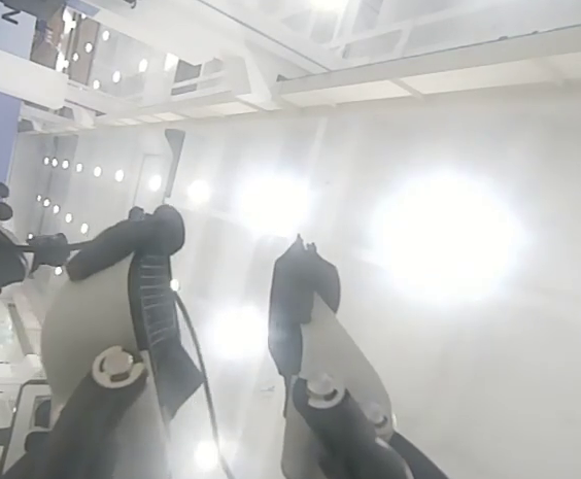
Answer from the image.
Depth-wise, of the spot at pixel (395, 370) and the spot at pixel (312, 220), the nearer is the spot at pixel (395, 370).
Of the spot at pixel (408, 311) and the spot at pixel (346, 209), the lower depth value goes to the spot at pixel (408, 311).
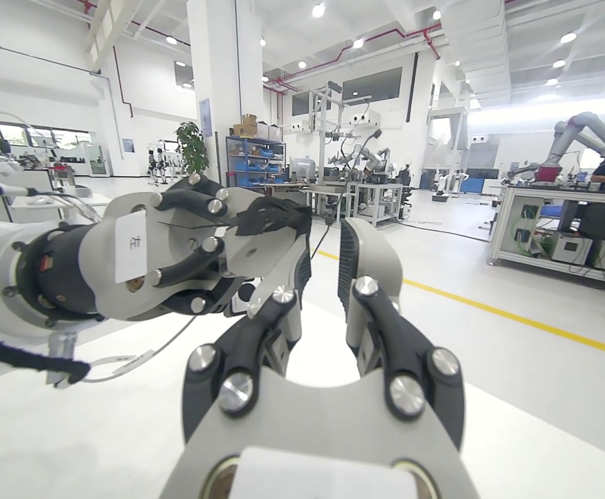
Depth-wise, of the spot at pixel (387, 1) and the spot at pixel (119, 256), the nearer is the spot at pixel (119, 256).
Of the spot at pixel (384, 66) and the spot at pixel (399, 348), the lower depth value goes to the spot at pixel (399, 348).
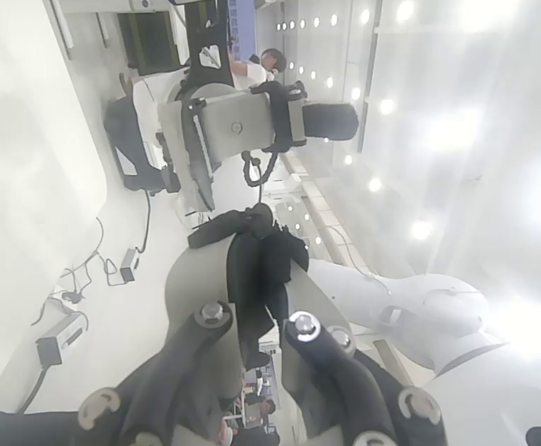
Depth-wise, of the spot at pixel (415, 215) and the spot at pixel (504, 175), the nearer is the spot at pixel (504, 175).
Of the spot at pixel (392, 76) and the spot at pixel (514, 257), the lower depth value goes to the spot at pixel (514, 257).
